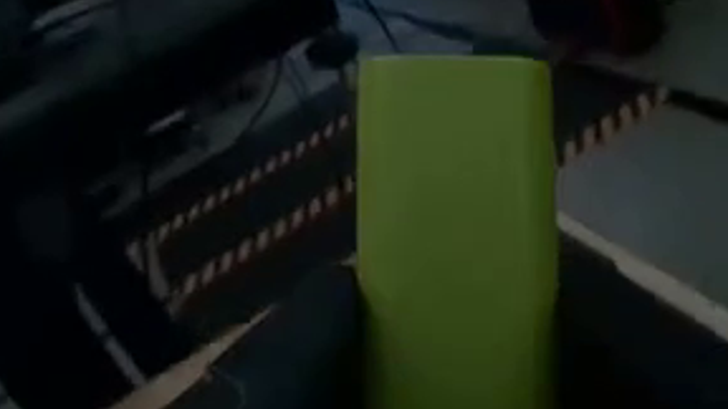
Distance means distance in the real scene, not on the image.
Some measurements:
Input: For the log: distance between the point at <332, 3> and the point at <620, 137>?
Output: Around 64.8 in
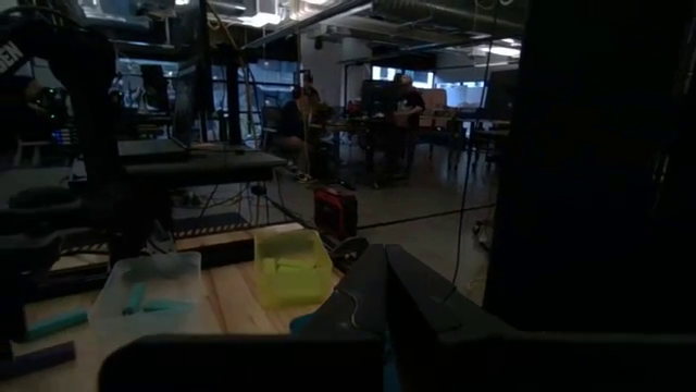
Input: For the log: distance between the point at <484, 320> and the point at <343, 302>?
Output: Around 1.0 in
